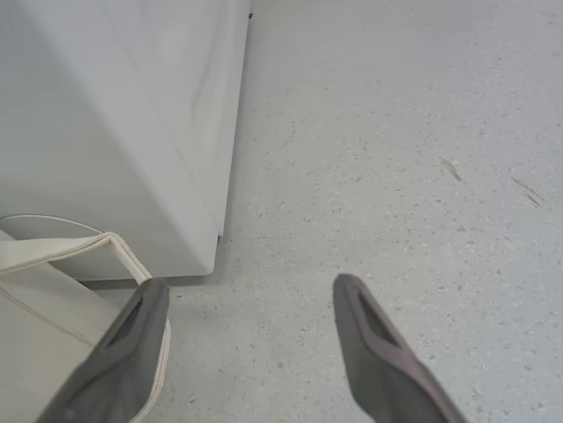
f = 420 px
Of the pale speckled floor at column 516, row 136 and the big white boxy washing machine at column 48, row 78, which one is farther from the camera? pale speckled floor
